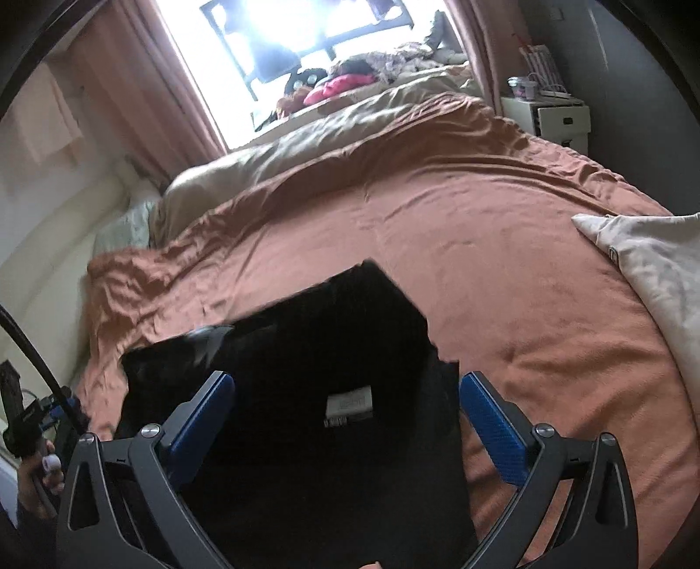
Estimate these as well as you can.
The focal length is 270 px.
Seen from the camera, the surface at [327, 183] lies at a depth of 73.3 cm.
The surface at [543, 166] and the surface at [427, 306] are 53.2 cm apart.
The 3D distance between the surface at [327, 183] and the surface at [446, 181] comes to 33.9 cm.
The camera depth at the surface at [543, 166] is 48.5 cm.
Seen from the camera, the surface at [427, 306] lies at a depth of 35.9 cm.
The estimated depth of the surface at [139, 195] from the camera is 108.4 cm.
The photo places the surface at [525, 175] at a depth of 49.4 cm.
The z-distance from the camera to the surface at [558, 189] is 41.7 cm.
